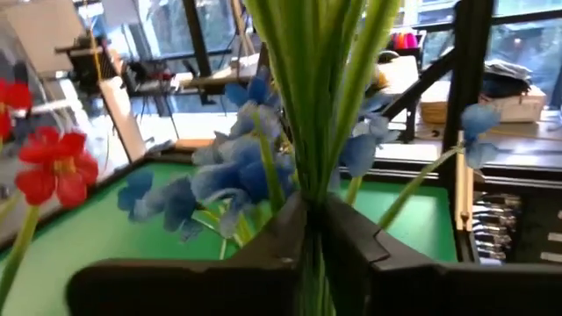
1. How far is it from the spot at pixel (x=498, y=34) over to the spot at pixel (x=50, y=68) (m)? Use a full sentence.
In the real scene, the spot at pixel (x=498, y=34) and the spot at pixel (x=50, y=68) are separated by 4.97m, point to point.
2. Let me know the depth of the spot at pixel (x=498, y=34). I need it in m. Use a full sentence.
Looking through the camera, the spot at pixel (x=498, y=34) is about 2.53m away.
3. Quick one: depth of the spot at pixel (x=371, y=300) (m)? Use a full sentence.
The estimated depth of the spot at pixel (x=371, y=300) from the camera is 0.05m.
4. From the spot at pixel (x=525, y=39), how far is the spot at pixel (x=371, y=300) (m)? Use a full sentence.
Between the spot at pixel (x=525, y=39) and the spot at pixel (x=371, y=300), the distance is 3.40m.
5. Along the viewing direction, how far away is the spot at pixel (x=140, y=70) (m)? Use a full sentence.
Judging by eye, the spot at pixel (x=140, y=70) is 2.48m from the camera.
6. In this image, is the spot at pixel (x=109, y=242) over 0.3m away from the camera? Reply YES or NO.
YES.
